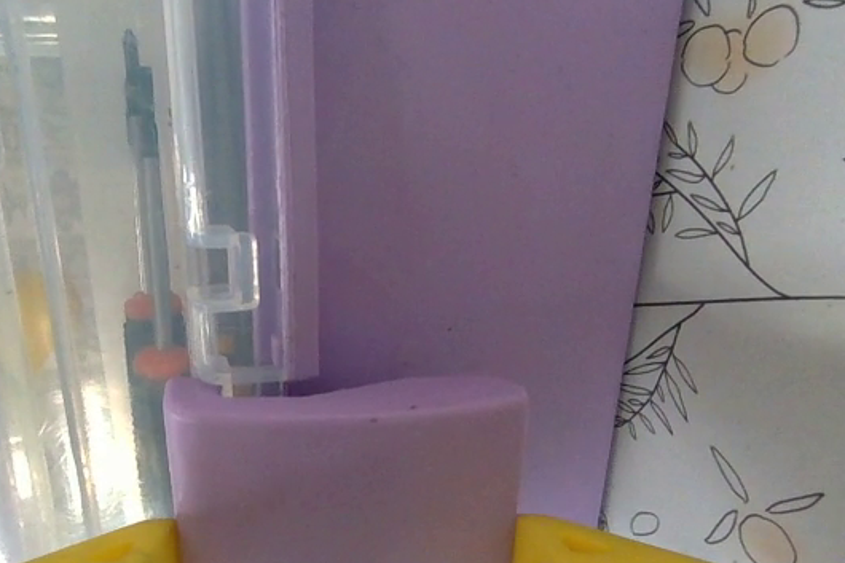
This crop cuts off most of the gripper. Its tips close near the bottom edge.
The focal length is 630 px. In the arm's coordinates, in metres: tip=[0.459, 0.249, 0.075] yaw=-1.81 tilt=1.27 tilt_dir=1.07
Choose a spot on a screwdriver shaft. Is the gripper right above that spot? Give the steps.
Screwdriver shaft: pixel (145, 230)
Where the gripper would land: (674, 480)
Error right in the picture ≈ -0.015 m
Error up in the picture ≈ 0.047 m
Picture right, in the arm's axes = (cos(yaw), sin(yaw)) = (cos(-1.81), sin(-1.81)) = (-0.237, -0.972)
Picture up, in the arm's axes = (-sin(yaw), cos(yaw)) = (0.972, -0.237)
Move = error right * picture right + error up * picture up = -0.015 * (-0.237, -0.972) + 0.047 * (0.972, -0.237) = (0.049, 0.003) m
Target = tip + move = (0.459, 0.249) + (0.049, 0.003) = (0.508, 0.252) m
Length of the move = sqrt(0.049^2 + 0.003^2) = 0.049 m
Lined up (within 0.02 m)? 0.049 >= 0.02, so no
